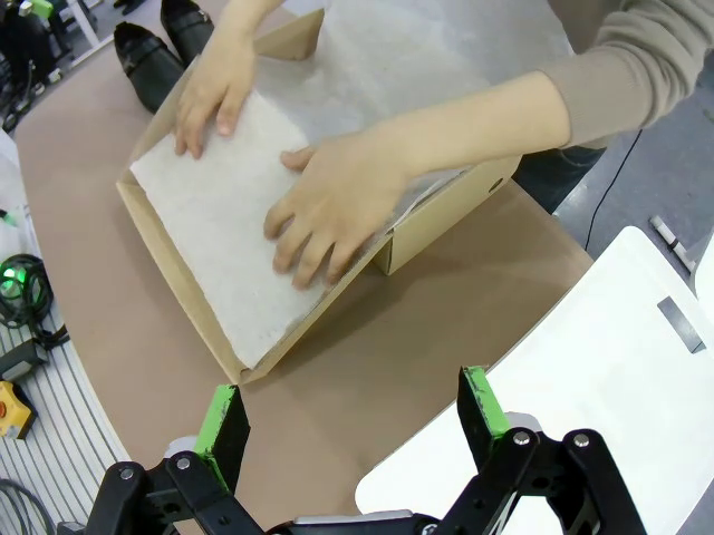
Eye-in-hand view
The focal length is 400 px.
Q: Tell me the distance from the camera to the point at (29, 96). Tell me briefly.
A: It's roughly 1.846 metres from the lens.
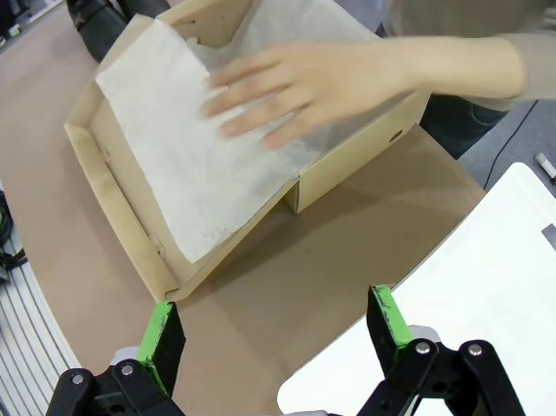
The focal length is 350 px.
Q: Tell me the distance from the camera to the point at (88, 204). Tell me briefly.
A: It's roughly 0.469 metres from the lens.
